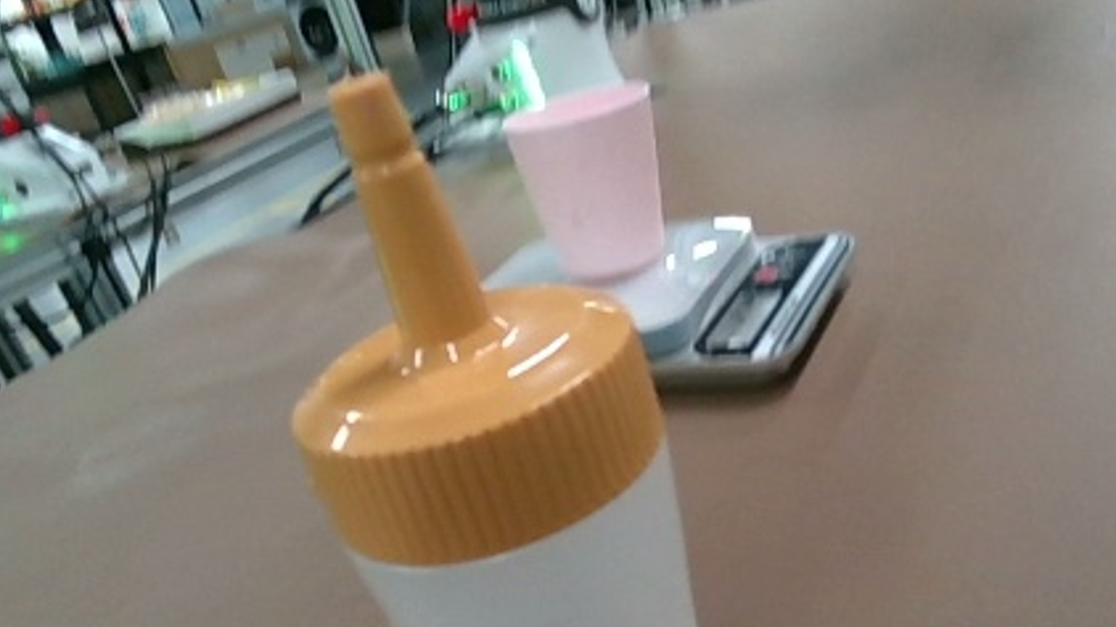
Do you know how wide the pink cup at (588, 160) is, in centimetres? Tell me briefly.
The pink cup at (588, 160) has a width of 6.5cm.
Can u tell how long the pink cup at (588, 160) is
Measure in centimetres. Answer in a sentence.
Judging from the image, the pink cup at (588, 160) is about 10.0cm long.
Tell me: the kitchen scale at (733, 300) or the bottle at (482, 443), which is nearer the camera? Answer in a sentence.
Of the kitchen scale at (733, 300) and the bottle at (482, 443), the camera is closer to the bottle.
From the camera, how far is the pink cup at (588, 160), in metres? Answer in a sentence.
The range from the camera to the pink cup at (588, 160) is 0.487m.
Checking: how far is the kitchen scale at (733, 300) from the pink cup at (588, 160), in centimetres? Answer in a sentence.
Going straight from the kitchen scale at (733, 300) to the pink cup at (588, 160) covers 9.7cm.
